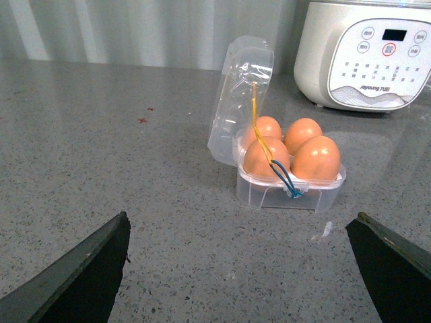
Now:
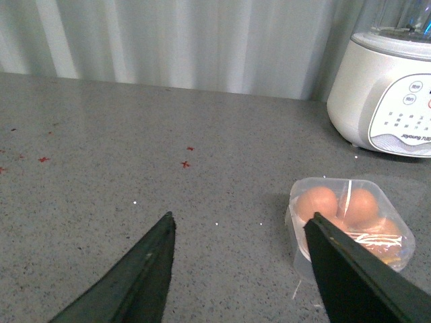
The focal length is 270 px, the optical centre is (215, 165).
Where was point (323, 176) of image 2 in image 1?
hidden
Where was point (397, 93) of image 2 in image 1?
[351, 42]
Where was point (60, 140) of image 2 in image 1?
[18, 104]
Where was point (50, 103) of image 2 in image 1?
[14, 77]
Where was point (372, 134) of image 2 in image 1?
[331, 88]
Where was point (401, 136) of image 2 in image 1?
[360, 88]
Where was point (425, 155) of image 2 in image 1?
[385, 107]
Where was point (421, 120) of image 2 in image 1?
[377, 69]
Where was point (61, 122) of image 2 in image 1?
[22, 91]
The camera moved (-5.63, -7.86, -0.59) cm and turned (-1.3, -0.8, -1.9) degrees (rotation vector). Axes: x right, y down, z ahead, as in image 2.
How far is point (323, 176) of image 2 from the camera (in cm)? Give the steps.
Match in image 1: hidden, so can't triangulate
Depth by eye ≈ 41.2 cm
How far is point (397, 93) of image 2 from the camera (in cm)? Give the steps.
Match in image 1: (351, 42)
Lens distortion: small
Without the rotation = (351, 42) rotated by (1.3, 0.8, 1.9) degrees = (361, 38)
Shift in y = 38 - 93 = -55 px
Pixels from centre = 38 - 165 = -127 px
Depth = (focal length * move down - pixels from centre * move ahead) / shift = (270 * (-7.86) - (-127) * (-0.59)) / (-55) = (-2122.2 - 74.93) / (-55) = -2197.13 / (-55) = 39.9 cm
